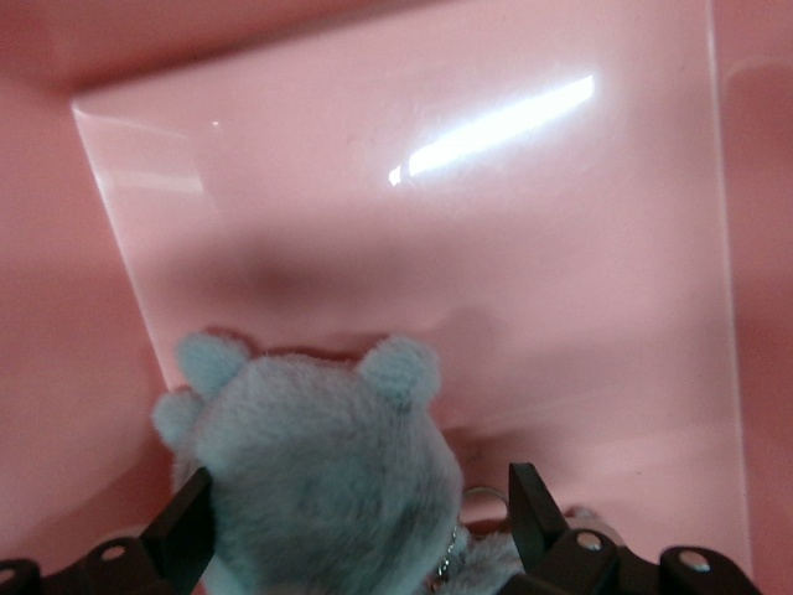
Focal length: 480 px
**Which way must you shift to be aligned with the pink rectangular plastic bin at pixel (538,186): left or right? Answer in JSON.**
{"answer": "right"}

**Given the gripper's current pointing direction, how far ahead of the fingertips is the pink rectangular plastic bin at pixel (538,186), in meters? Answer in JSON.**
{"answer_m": 0.013}

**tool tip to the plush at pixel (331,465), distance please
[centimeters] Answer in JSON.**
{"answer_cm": 4.2}

